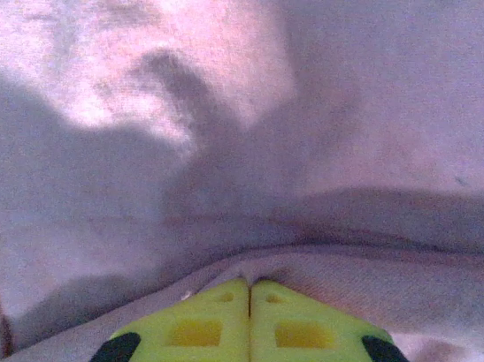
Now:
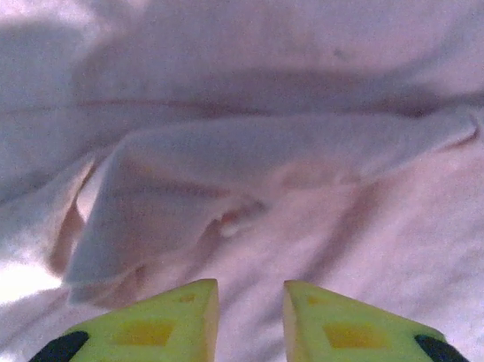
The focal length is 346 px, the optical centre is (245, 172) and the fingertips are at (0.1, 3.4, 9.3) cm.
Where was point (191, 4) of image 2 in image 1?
[303, 128]
